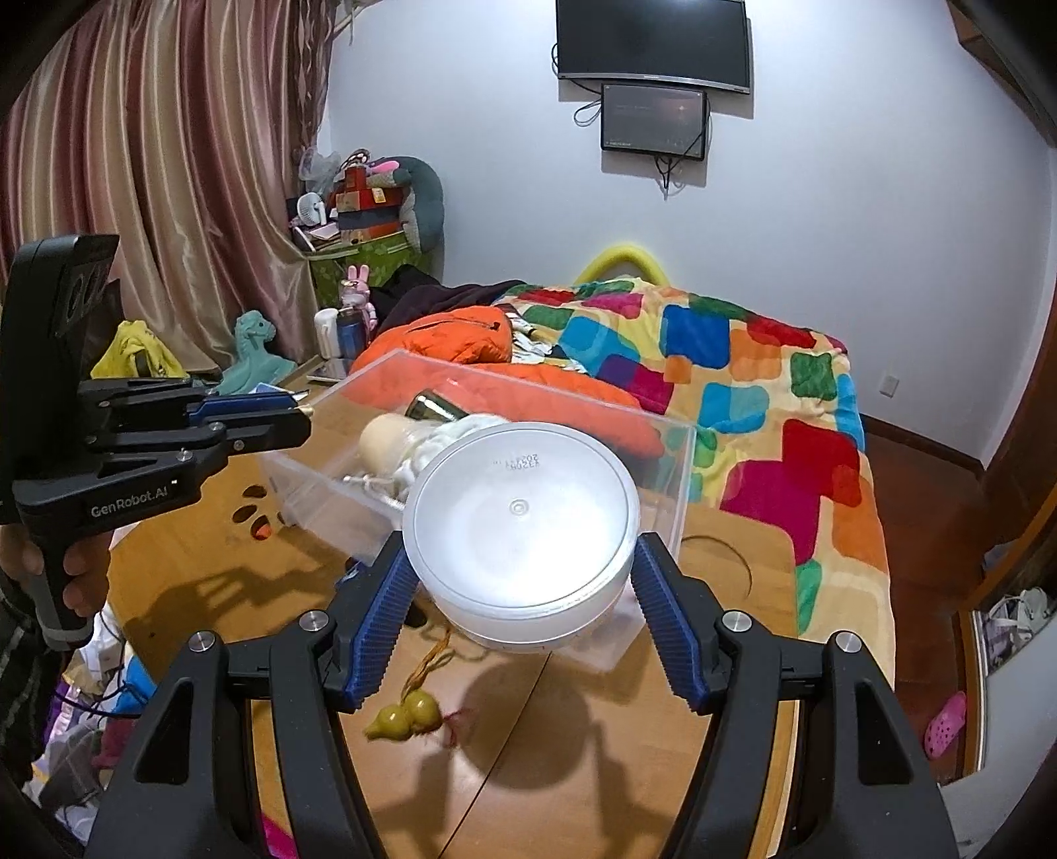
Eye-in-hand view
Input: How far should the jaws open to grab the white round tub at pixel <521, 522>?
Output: 59 mm
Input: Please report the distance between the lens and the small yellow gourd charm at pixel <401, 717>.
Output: 157 mm
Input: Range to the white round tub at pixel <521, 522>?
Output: 103 mm
